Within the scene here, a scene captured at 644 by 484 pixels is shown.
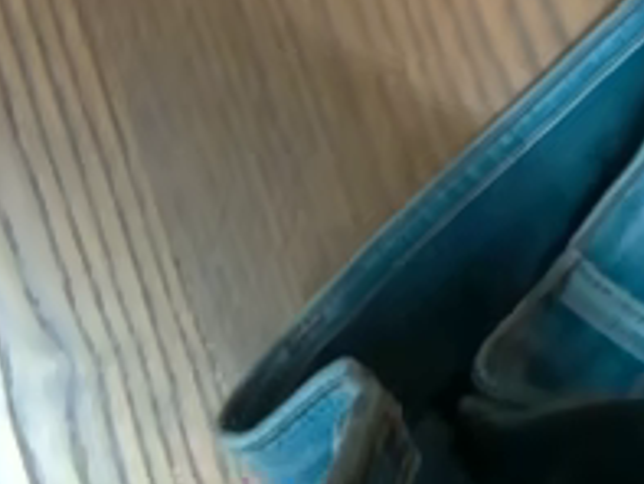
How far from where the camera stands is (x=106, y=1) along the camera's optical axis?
264 mm

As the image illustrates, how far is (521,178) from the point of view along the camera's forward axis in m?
0.26

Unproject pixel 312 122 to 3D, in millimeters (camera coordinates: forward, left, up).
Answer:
(265, 2, 29)

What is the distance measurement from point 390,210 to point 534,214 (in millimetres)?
36

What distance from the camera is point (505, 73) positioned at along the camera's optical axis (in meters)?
0.26

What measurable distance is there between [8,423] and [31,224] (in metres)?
0.05

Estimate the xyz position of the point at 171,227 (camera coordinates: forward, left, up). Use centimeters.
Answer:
(27.1, 3.7, 0.3)

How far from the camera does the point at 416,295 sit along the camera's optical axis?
26.6 centimetres

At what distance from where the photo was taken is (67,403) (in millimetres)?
279

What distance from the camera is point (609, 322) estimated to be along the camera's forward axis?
26.1 centimetres

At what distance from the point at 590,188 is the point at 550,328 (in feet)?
0.12

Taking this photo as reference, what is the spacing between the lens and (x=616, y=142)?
0.841 feet

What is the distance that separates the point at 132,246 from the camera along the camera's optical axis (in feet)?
0.89

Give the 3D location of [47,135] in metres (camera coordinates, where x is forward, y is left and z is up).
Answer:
(0.270, 0.067, 0.025)

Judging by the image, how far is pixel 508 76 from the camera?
0.26 metres
